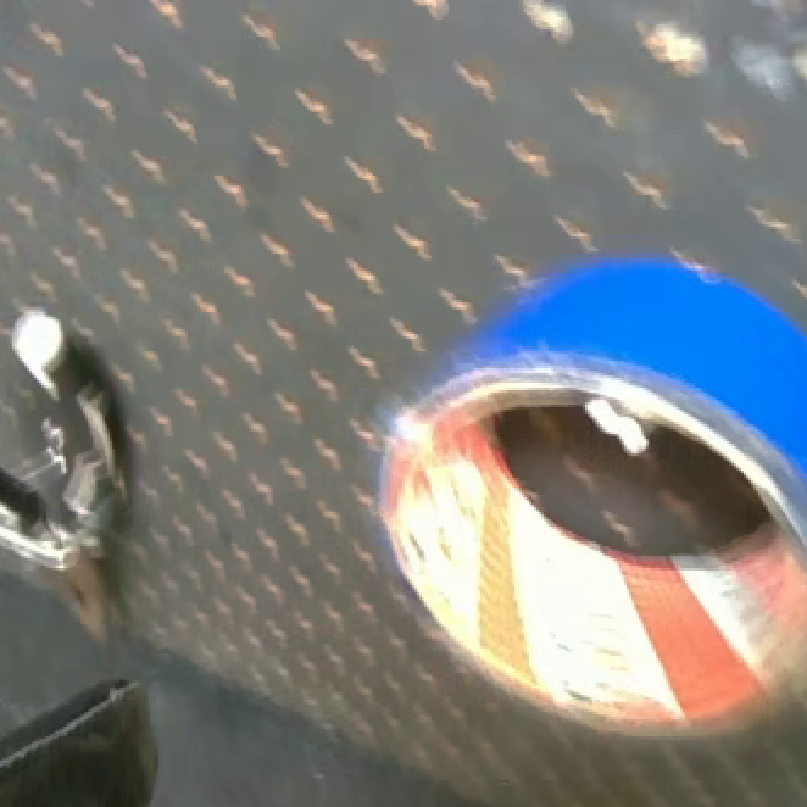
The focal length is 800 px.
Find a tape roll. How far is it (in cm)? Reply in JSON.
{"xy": [620, 342], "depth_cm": 13.8}
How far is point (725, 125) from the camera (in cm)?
14.9
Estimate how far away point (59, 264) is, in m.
0.241
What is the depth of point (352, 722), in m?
0.331
